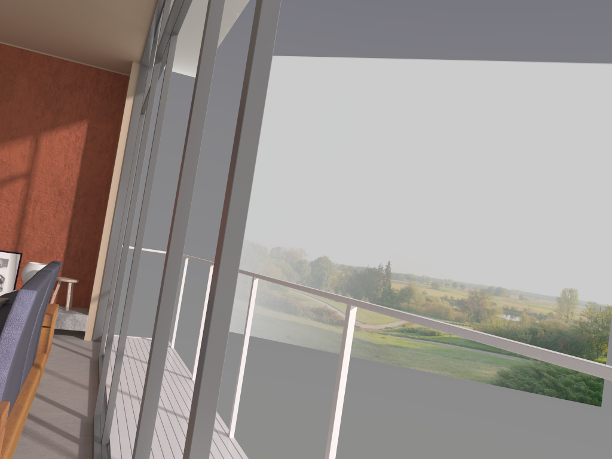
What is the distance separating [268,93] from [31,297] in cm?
2315

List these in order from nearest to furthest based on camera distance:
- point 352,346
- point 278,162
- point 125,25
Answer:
point 125,25 < point 352,346 < point 278,162

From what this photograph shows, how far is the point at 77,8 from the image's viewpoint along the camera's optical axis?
4.79 meters

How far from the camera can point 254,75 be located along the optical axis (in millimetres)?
980

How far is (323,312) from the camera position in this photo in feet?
73.5

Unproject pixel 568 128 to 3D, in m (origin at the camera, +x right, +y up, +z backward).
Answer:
(10.05, 3.88, -20.28)

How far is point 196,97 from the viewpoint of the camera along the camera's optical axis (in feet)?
4.47

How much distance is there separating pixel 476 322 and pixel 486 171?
596cm

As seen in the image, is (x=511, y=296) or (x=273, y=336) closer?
(x=511, y=296)

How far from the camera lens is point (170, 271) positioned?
1.34 m

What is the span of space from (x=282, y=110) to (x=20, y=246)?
1884 centimetres

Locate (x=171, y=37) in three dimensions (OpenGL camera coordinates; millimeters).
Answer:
(-766, 1089, -3014)

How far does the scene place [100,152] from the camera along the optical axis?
6.41 m

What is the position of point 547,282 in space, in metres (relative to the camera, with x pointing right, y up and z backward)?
(9.09, -2.01, -19.93)

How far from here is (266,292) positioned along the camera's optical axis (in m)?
23.3

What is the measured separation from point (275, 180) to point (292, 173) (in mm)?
825

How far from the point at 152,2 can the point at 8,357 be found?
3.41 m

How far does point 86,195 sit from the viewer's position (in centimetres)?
635

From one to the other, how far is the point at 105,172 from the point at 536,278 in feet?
58.5

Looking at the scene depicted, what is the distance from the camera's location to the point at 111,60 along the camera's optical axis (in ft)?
20.0

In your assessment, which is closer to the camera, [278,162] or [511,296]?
[511,296]

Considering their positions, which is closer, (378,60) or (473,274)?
(473,274)

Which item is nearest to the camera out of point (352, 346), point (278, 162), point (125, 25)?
point (125, 25)
